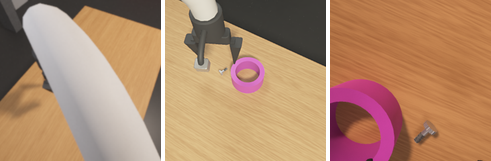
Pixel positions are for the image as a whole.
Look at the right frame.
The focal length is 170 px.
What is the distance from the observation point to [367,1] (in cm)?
20.2

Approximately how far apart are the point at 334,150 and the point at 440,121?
0.433 feet

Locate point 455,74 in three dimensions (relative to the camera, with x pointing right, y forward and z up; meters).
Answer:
(0.054, 0.204, 0.007)

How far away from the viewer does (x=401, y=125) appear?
217mm

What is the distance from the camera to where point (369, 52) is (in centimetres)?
21.3

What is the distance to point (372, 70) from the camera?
21.7 centimetres

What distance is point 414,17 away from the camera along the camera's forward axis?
198 mm

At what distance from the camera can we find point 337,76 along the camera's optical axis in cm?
22.4

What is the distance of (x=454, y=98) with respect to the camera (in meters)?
0.210

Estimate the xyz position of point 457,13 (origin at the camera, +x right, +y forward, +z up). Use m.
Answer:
(0.054, 0.191, 0.076)

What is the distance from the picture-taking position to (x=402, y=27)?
20.2 centimetres

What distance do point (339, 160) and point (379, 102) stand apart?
8.8 cm

